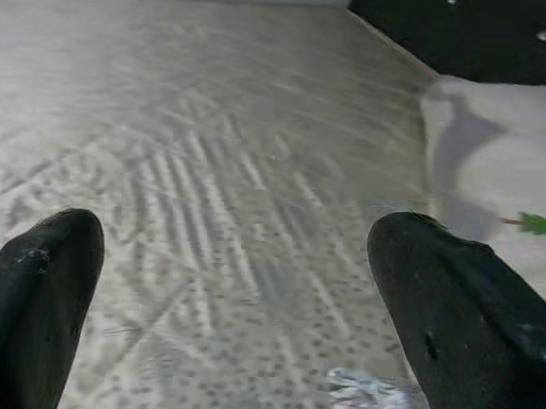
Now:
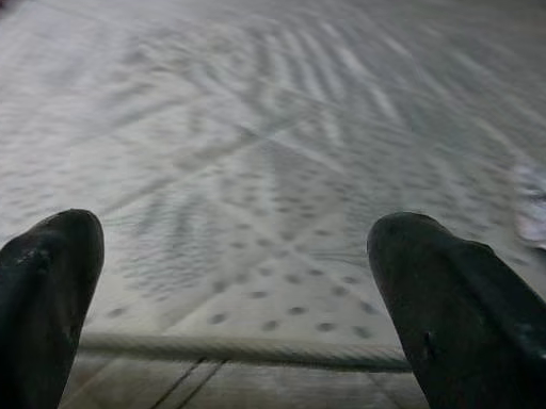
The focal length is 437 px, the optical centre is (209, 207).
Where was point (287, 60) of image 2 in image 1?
[160, 203]
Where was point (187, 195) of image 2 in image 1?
out of view
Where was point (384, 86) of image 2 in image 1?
[242, 236]
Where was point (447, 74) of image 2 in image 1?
[290, 209]
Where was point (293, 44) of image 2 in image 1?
[164, 175]
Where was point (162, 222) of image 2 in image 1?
out of view
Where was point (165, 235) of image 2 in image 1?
out of view
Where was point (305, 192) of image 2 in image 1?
[185, 401]
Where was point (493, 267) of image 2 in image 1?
on the gripper
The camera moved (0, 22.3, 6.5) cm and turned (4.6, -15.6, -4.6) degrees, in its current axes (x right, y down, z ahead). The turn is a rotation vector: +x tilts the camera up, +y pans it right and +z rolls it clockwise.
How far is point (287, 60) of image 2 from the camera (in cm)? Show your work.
Same point in image 1: (160, 203)
Lens distortion: small
With the camera's turn undone = (160, 203) rotated by (-4.6, 15.6, 4.6) degrees = (279, 239)
Disparity in y = 239 − 60 = 179 px
Pixels from centre = 239 − 207 = 32 px
Depth = (focal length × move down − pixels from centre × move ahead) ÷ disparity = (437 × 22.3 − 32 × 6.5) ÷ 179 = (9745.1 − 208) ÷ 179 = 9537.1 ÷ 179 = 53.3 cm
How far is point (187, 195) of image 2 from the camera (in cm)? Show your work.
Same point in image 1: out of view, so can't triangulate
Depth by eye ≈ 30.8 cm
